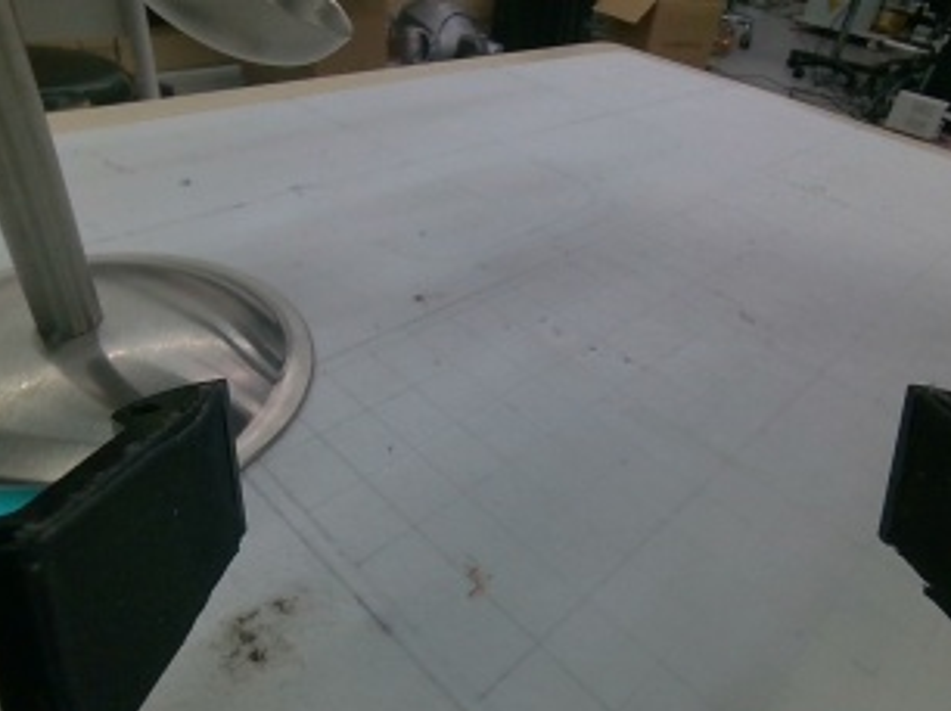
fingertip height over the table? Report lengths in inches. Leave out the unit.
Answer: 3.2
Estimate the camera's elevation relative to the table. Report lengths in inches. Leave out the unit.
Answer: 6.0
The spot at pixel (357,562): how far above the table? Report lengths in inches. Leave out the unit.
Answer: 0.0
